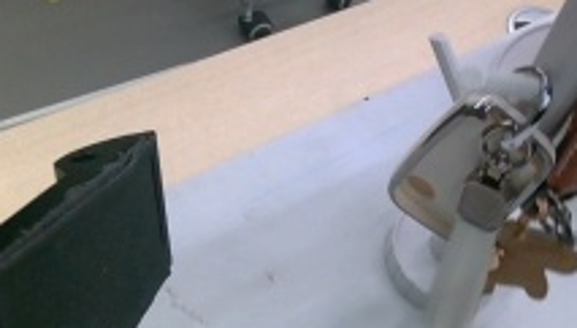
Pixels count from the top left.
the surface at (98, 12) to the surface at (169, 123) depth separation - 35.0 in.
sensor-to-surface at (472, 115) distance - 6.6 in.
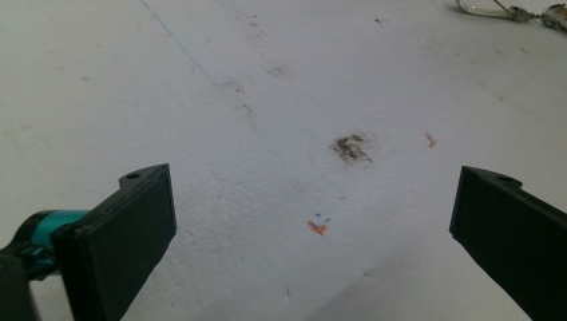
the surface at (527, 24) to the surface at (464, 56) depth separation - 2.4 in.
sensor-to-surface at (230, 220) distance - 5.2 in.
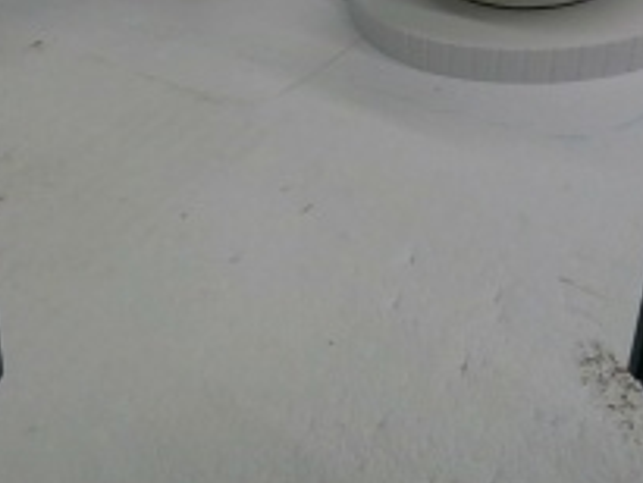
sensor-to-surface at (578, 384) distance - 7.0 in.
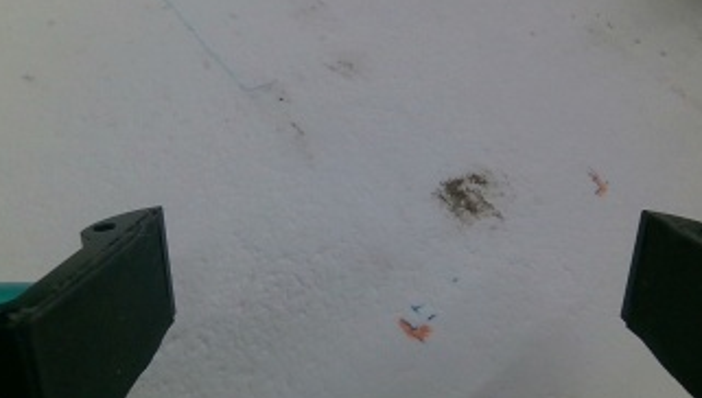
sensor-to-surface at (202, 57) distance - 7.2 in.
